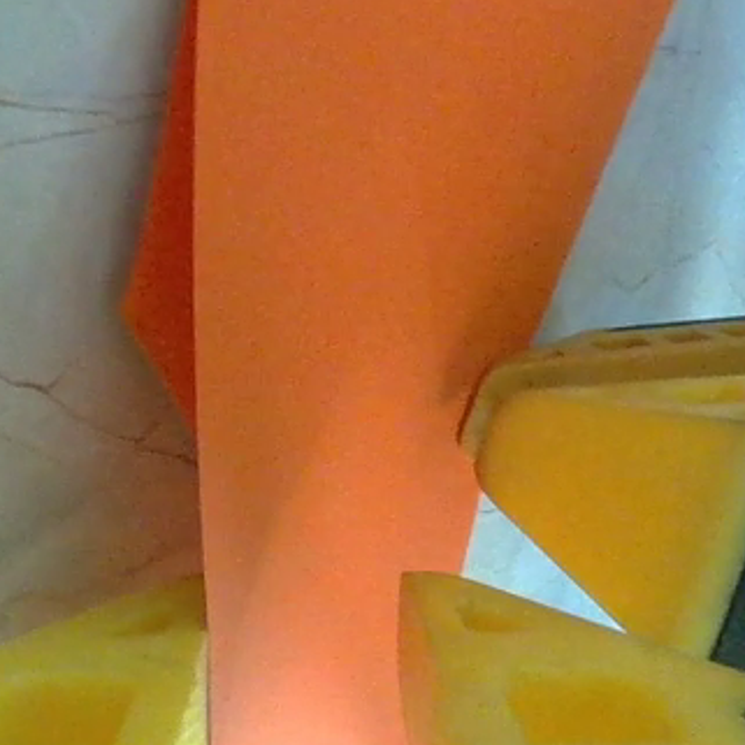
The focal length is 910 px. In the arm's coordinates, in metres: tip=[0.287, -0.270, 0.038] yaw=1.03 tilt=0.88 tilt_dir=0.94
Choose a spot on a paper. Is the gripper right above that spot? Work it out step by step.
Paper: at (439, 112)
Where the gripper would land: (196, 542)
Offset right in the picture: about 0.043 m
Offset up in the picture: about 0.039 m
Picture right, in the arm's axes = (cos(yaw), sin(yaw)) = (cos(1.03), sin(1.03)) = (0.515, 0.857)
Picture up, in the arm's axes = (-sin(yaw), cos(yaw)) = (-0.857, 0.515)
Move = offset right * picture right + offset up * picture up = 0.043 * (0.515, 0.857) + 0.039 * (-0.857, 0.515) = (-0.011, 0.057) m
New position = tip + move = (0.287, -0.270) + (-0.011, 0.057) = (0.276, -0.213) m
Distance to move = sqrt((-0.011)^2 + 0.057^2) = 0.058 m
Lined up (within 0.02 m)? 0.058 >= 0.02, so no
